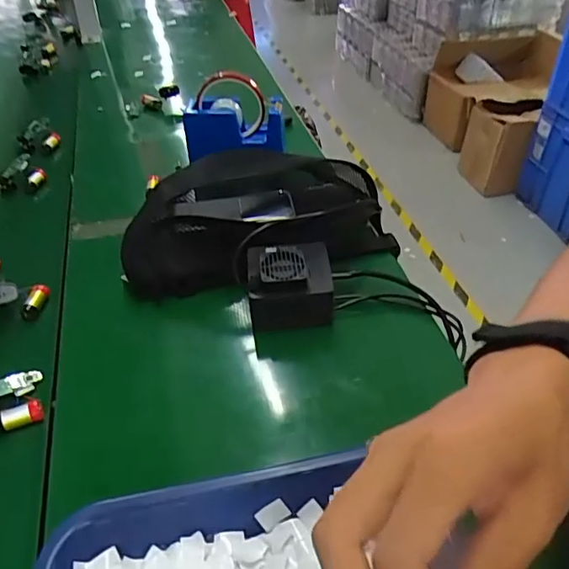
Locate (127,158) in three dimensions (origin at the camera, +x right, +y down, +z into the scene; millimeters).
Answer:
(-257, -206, 858)

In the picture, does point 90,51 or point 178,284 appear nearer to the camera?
point 178,284

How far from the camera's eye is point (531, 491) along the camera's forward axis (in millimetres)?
199

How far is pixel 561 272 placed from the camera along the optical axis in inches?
14.09

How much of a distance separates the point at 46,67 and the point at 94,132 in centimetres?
29.4

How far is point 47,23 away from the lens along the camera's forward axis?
126.2 centimetres

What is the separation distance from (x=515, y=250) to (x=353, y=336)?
1.549 metres

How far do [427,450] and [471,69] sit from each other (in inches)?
93.30

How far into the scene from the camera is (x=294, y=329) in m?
0.491

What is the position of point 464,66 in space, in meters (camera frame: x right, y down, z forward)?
(0.765, -0.926, 2.233)

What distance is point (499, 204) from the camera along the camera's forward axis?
6.693 ft

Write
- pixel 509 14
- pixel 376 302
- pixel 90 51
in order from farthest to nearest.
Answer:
pixel 509 14 → pixel 90 51 → pixel 376 302

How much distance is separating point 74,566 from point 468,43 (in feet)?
8.083

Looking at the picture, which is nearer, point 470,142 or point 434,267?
point 434,267

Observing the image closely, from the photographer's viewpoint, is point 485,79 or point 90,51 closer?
point 90,51

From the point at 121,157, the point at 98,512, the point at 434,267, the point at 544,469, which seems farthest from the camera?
the point at 434,267

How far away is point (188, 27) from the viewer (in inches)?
47.11

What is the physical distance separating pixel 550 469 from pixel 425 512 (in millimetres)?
62

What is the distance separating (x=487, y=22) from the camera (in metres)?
2.334

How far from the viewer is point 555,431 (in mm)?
214

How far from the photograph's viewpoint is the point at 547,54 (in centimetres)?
246.3

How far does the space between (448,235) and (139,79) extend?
1.228 metres

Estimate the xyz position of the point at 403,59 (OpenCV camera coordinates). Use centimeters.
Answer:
(58.5, -110.7, 257.8)
